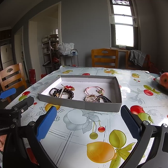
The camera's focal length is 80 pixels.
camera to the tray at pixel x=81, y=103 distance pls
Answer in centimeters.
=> 22.1 centimeters.
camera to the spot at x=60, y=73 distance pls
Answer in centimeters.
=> 57.9 centimeters.
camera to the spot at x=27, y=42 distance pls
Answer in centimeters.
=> 164.2 centimeters.
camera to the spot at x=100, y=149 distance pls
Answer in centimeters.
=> 11.9 centimeters.
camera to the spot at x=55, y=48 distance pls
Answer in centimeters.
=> 242.3 centimeters.
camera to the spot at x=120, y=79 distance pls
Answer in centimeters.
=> 41.4 centimeters.
